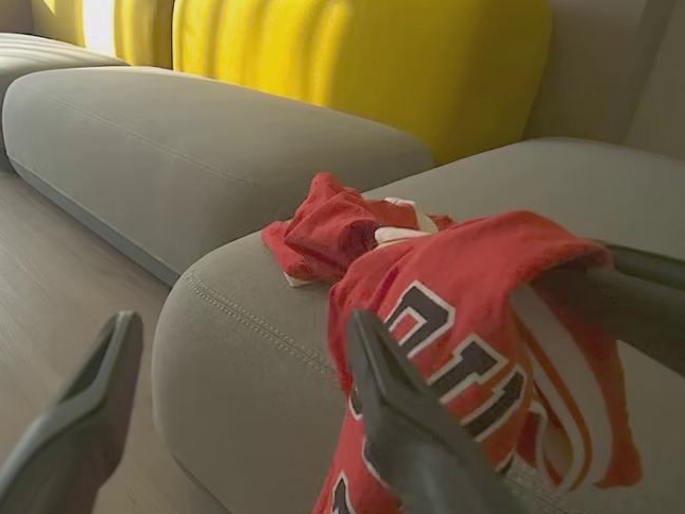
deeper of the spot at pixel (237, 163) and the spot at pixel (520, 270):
The spot at pixel (237, 163).
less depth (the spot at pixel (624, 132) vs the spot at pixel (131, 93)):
The spot at pixel (131, 93).
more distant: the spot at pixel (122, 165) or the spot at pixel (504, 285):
The spot at pixel (122, 165).
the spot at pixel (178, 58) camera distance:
1760 mm.
